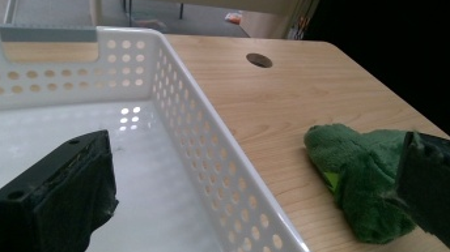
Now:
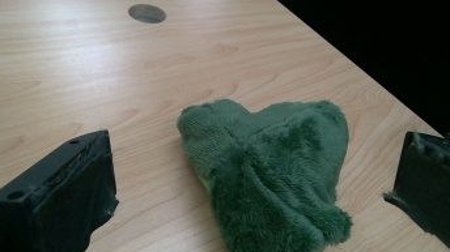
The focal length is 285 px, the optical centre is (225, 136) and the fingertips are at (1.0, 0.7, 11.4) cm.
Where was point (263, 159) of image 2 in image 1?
[383, 159]
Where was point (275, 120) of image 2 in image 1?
[385, 138]
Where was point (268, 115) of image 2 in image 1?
[378, 135]
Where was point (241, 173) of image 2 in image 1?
[367, 166]
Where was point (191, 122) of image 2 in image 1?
[320, 135]
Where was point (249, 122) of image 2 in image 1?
[366, 137]
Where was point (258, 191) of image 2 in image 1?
[382, 177]
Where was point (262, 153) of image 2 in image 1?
[381, 155]
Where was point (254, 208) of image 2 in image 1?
[379, 187]
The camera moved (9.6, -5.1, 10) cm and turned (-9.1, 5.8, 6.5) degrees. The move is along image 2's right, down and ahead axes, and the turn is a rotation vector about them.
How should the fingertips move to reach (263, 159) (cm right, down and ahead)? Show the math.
Same point in image 1: (383, 159)
Lens distortion: small
Without the rotation = (383, 159) rotated by (9.1, -5.8, -6.5) degrees = (347, 98)
Shift in x = 347 - 263 = 84 px
Pixels from centre = 347 - 225 = 122 px
Depth = (focal length · move right - pixels from centre · move ahead) / shift = (285 · 9.6 - 122 · 10) / 84 = (2736 - 1220) / 84 = 1516 / 84 = 18.0 cm
Right of the camera = (x - centre x) · depth / focal length = (263 - 225) · 18.0 / 285 = 2.4 cm
Down from the camera = (y - centre y) · depth / focal length = (159 - 136) · 18.0 / 285 = 1.5 cm
Offset = (right, down, depth) - fingertips = (2.4, 1.5, 18.0) - (1.0, 0.7, 11.4) = (1.4, 0.8, 6.6) cm
Would closing now pinch that exact spot? no
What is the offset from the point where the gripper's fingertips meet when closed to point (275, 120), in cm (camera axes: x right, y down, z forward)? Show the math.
Same point in image 1: (385, 138)
Lens distortion: small
Without the rotation = (385, 138) rotated by (9.1, -5.8, -6.5) degrees = (348, 77)
Shift in x = 348 - 275 = 73 px
Pixels from centre = 348 - 225 = 123 px
Depth = (focal length · move right - pixels from centre · move ahead) / shift = (285 · 9.6 - 123 · 10) / 73 = (2736 - 1230) / 73 = 1506 / 73 = 20.6 cm
Right of the camera = (x - centre x) · depth / focal length = (275 - 225) · 20.6 / 285 = 3.6 cm
Down from the camera = (y - centre y) · depth / focal length = (120 - 136) · 20.6 / 285 = -1.2 cm
Offset = (right, down, depth) - fingertips = (3.6, -1.2, 20.6) - (1.0, 0.7, 11.4) = (2.6, -1.9, 9.2) cm
Would closing now pinch that exact spot? no
